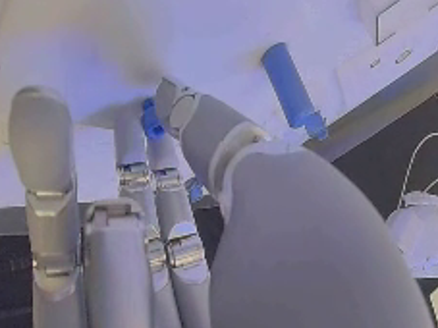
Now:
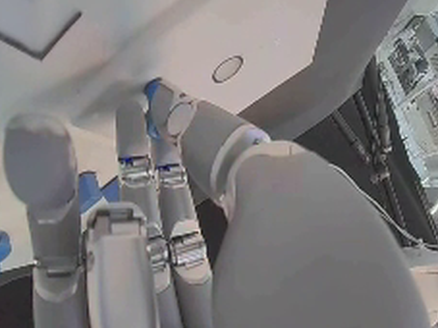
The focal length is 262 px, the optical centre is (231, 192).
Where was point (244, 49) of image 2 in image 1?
[410, 44]
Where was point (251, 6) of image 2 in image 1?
[421, 23]
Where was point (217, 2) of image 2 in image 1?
[411, 23]
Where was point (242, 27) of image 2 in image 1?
[413, 33]
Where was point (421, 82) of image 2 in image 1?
out of view
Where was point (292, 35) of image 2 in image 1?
[431, 35]
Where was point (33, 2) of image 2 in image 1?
[387, 25]
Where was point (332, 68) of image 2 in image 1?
out of view
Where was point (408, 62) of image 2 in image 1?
out of view
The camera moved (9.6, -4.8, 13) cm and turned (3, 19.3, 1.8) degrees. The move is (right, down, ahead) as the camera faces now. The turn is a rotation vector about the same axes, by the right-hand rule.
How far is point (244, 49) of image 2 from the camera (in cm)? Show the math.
Match in image 1: (410, 44)
Lens distortion: too large to triangulate
Depth: about 15.8 cm
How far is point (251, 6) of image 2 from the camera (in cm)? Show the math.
Match in image 1: (421, 23)
Lens distortion: too large to triangulate
Depth: about 12.6 cm
